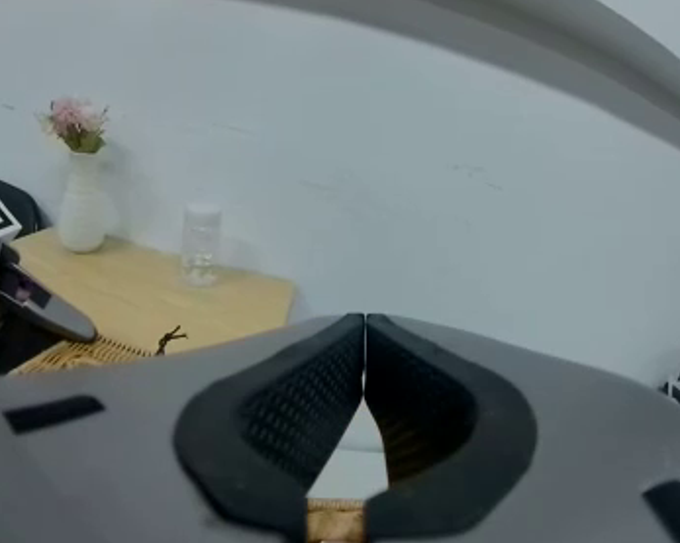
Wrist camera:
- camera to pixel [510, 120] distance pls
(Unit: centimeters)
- 53 centimeters
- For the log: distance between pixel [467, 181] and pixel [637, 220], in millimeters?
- 617 millimeters
